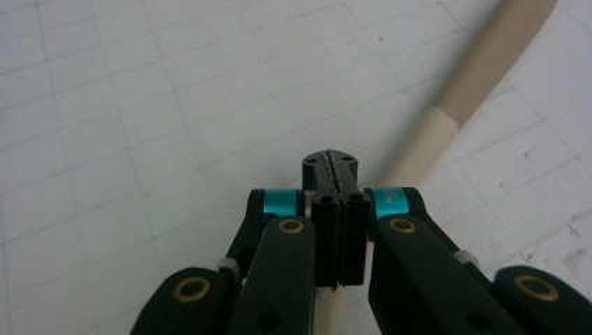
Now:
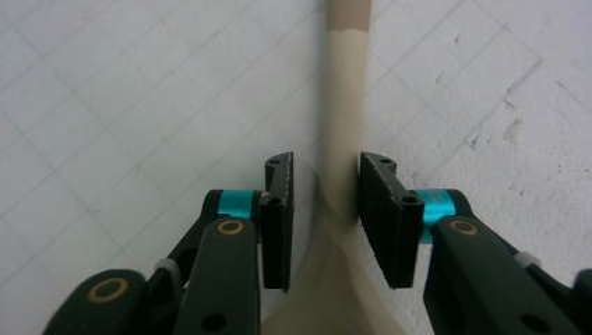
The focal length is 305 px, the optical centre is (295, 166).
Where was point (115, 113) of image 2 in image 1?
[199, 118]
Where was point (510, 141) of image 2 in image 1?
[570, 269]
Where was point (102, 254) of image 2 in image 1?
[134, 236]
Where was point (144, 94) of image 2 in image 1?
[230, 111]
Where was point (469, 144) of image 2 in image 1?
[524, 257]
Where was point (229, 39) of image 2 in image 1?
[318, 91]
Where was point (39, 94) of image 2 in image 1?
[146, 84]
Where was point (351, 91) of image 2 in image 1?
[415, 167]
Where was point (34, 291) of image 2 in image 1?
[59, 247]
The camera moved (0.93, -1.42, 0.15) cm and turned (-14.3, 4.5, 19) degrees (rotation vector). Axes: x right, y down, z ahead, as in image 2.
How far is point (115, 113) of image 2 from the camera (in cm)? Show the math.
Match in image 1: (199, 118)
Lens distortion: small
With the camera's turn undone = (199, 118) rotated by (14.3, -4.5, -19) degrees = (141, 76)
Disparity in y = 76 − 113 = -37 px
Pixels from centre = 76 − 166 = -90 px
Depth = (focal length × move down − pixels from centre × move ahead) / disparity = (305 × (-1.42) − (-90) × 0.15) / (-37) = (-433.1 − (-13.5)) / (-37) = -419.6 / (-37) = 11.3 cm
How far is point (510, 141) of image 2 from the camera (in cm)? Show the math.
Match in image 1: (570, 269)
Lens distortion: small
With the camera's turn undone = (570, 269) rotated by (14.3, -4.5, -19) degrees = (531, 104)
Disparity in y = 104 − 141 = -37 px
Pixels from centre = 104 − 166 = -62 px
Depth = (focal length × move down − pixels from centre × move ahead) / disparity = (305 × (-1.42) − (-62) × 0.15) / (-37) = (-433.1 − (-9.3)) / (-37) = -423.8 / (-37) = 11.5 cm
